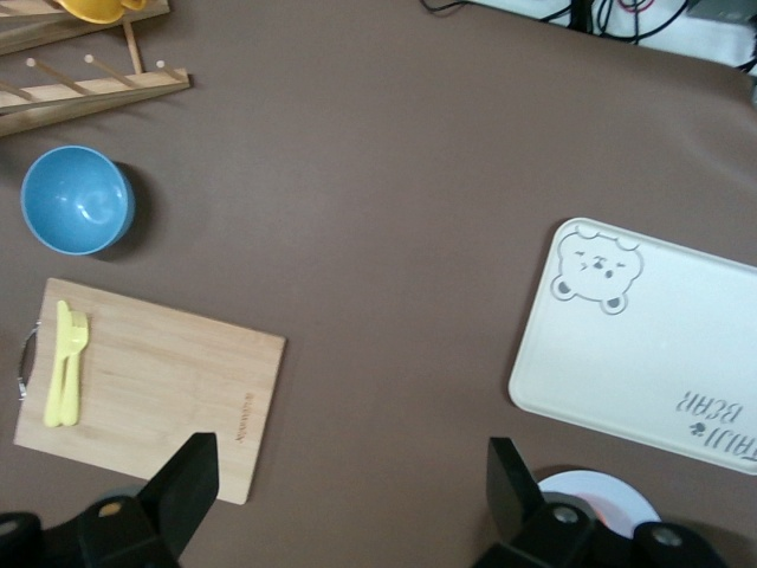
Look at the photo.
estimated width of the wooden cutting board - 32.7cm
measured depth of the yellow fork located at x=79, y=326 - 61.3cm
